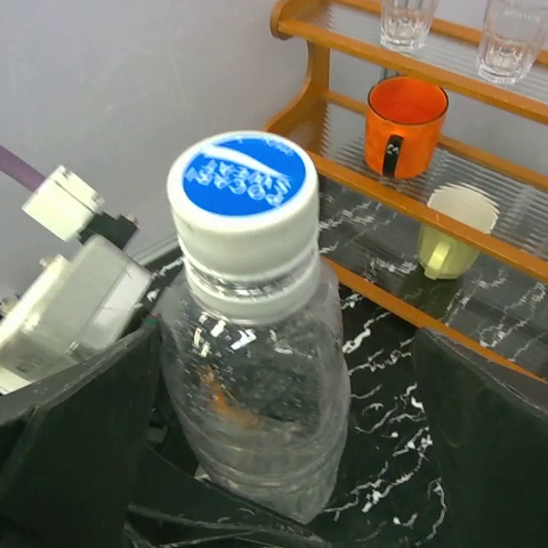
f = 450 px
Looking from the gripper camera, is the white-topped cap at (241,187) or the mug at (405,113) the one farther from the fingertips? The mug
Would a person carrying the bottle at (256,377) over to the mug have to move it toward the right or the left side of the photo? Right
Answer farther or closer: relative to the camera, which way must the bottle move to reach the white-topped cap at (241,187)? Closer
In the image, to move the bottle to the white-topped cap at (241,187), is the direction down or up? Up
